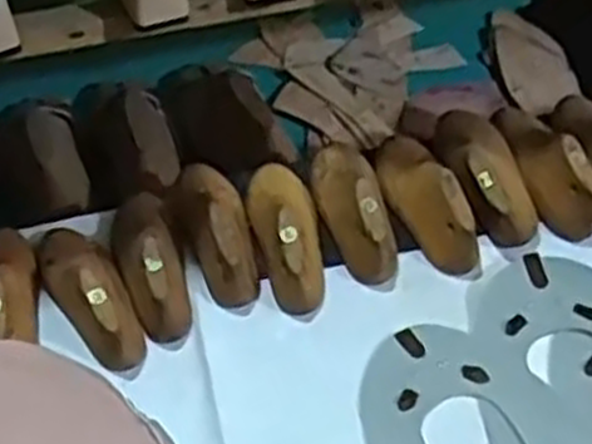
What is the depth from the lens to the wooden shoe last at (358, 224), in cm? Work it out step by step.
Edge pixels: (328, 143), (379, 287)
Actual span across the view ~ 11.9 cm
Span in the image = sqrt((379 - 328)**2 + (287 - 143)**2) = 153 px
Focal length ~ 970 px
Depth = focal length * actual span / span in the image = 970 * 11.9 / 153 = 75.4 cm
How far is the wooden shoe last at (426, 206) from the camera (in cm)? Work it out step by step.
Edge pixels: (385, 140), (479, 269)
Actual span across the view ~ 12.4 cm
Span in the image = sqrt((479 - 385)**2 + (269 - 140)**2) = 160 px
Depth = focal length * actual span / span in the image = 970 * 12.4 / 160 = 75.2 cm
